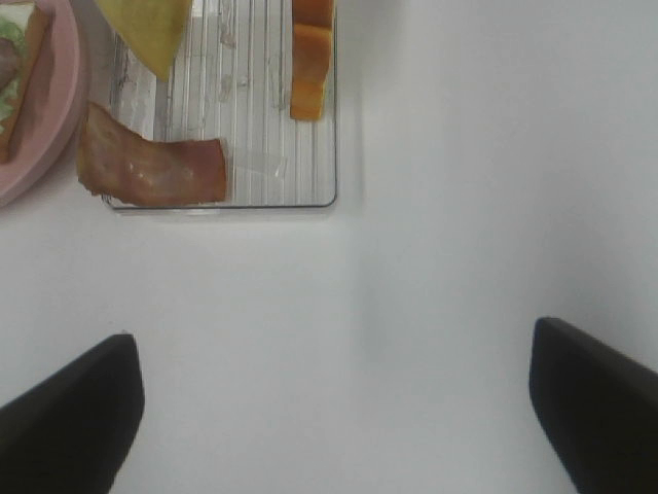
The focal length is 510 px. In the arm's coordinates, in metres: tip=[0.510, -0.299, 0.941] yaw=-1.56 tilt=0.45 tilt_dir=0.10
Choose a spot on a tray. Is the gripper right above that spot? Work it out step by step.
Tray: pixel (224, 92)
Spot straight below the gripper: (334, 305)
Error right in the image ≈ -0.075 m
Error up in the image ≈ 0.145 m
Image right, in the arm's axes = (cos(yaw), sin(yaw)) = (cos(-1.56), sin(-1.56)) = (0.011, -1.000)
Image up, in the arm's axes = (-sin(yaw), cos(yaw)) = (1.000, 0.011)
Move = error right × image right + error up × image up = -0.075 × (0.011, -1.000) + 0.145 × (1.000, 0.011) = (0.144, 0.077) m
Target = tip + move = (0.510, -0.299) + (0.144, 0.077) = (0.654, -0.222) m
Length of the move = √(0.144² + 0.077²) = 0.163 m
Lined up (within 0.02 m)? 0.163 ≥ 0.02, so no
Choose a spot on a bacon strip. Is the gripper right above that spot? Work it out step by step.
Bacon strip: pixel (147, 174)
Spot straight below the gripper: (334, 305)
Error right in the image ≈ -0.118 m
Error up in the image ≈ 0.082 m
Image right, in the arm's axes = (cos(yaw), sin(yaw)) = (cos(-1.56), sin(-1.56)) = (0.011, -1.000)
Image up, in the arm's axes = (-sin(yaw), cos(yaw)) = (1.000, 0.011)
Move = error right × image right + error up × image up = -0.118 × (0.011, -1.000) + 0.082 × (1.000, 0.011) = (0.081, 0.119) m
Target = tip + move = (0.510, -0.299) + (0.081, 0.119) = (0.591, -0.180) m
Length of the move = √(0.081² + 0.119²) = 0.144 m
Lined up (within 0.02 m)? 0.144 ≥ 0.02, so no
